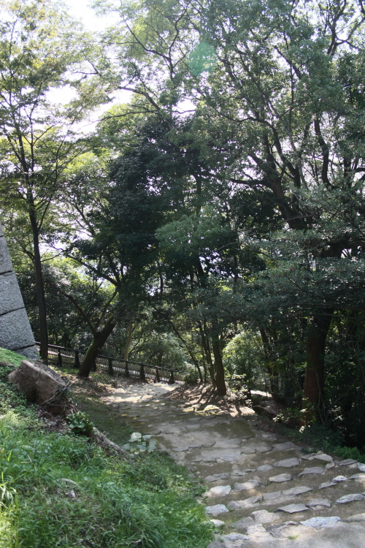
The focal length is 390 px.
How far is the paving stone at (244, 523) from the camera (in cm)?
405.5
